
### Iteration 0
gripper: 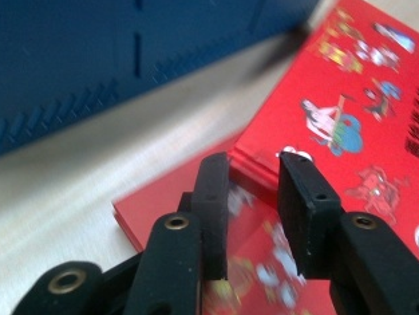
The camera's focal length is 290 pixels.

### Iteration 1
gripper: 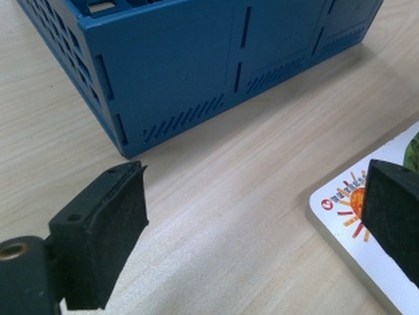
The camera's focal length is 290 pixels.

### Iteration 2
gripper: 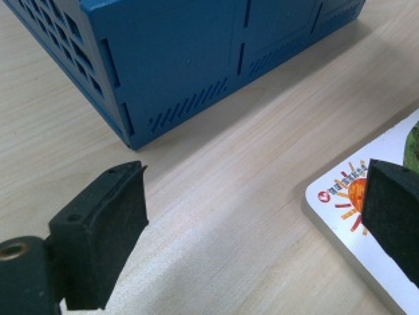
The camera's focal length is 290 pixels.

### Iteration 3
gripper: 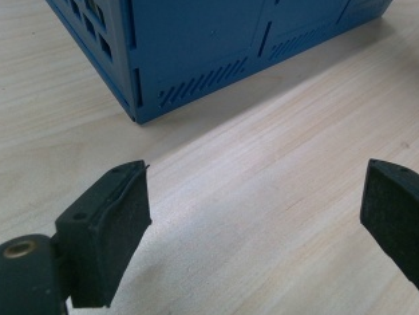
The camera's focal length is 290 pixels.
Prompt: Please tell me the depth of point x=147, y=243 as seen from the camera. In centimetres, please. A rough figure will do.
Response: 13 cm

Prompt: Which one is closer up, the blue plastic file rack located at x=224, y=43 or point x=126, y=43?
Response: point x=126, y=43

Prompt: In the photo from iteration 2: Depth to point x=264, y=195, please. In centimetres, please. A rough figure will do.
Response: 17 cm

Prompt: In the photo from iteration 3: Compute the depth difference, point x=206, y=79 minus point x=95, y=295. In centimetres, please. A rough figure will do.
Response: 10 cm

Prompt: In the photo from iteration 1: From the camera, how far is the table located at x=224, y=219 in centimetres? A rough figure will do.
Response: 17 cm

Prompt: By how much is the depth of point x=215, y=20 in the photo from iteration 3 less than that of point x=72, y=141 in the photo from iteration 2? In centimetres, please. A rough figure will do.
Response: 5 cm

